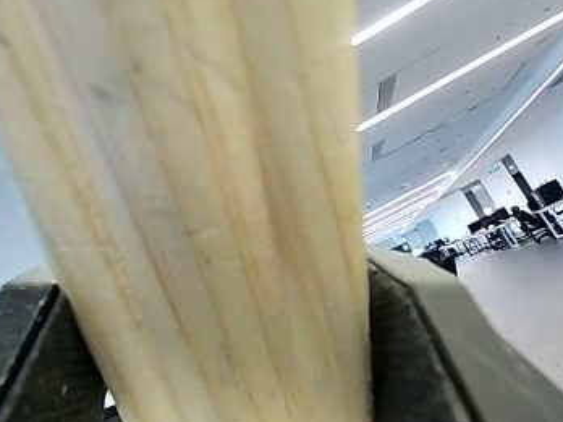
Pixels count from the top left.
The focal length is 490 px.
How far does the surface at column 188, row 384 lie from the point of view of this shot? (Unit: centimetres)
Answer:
7.4 cm
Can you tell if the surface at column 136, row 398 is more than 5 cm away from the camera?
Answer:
yes
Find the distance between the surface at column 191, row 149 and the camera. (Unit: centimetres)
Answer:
6.1 cm
